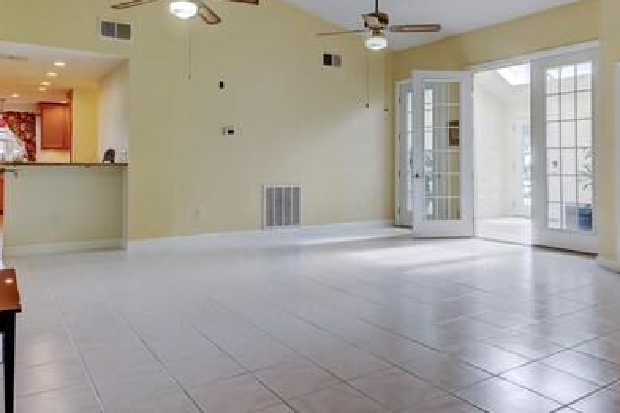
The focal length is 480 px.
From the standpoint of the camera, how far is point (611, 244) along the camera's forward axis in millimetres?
5148

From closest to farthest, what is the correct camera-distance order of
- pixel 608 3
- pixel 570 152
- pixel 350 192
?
pixel 608 3 < pixel 570 152 < pixel 350 192

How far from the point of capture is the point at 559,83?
5.95 m

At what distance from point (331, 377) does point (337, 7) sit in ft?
18.4

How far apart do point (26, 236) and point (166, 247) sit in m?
1.64

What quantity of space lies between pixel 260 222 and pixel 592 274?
4.07m

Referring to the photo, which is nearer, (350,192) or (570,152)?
(570,152)

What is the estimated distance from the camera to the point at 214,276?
15.7ft

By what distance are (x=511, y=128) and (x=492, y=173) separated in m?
1.02

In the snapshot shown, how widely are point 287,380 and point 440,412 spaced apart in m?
0.76

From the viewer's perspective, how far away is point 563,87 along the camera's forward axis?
19.4ft

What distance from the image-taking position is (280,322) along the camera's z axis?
3462 millimetres

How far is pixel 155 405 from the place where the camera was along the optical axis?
90.6 inches

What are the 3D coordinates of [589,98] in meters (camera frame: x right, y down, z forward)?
(3.29, -1.28, 5.67)

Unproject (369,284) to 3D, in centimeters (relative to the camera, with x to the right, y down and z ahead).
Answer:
(54, 69, 451)

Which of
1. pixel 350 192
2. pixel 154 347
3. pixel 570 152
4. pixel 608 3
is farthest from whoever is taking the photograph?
pixel 350 192

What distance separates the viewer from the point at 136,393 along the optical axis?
95.2 inches

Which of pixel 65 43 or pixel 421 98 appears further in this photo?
pixel 421 98

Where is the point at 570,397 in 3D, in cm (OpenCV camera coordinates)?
(122, 89, 241)

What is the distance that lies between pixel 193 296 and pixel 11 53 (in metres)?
3.87

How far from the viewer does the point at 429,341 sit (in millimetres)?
3121

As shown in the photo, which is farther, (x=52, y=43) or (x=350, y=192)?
(x=350, y=192)

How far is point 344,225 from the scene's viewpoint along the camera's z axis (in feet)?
25.5
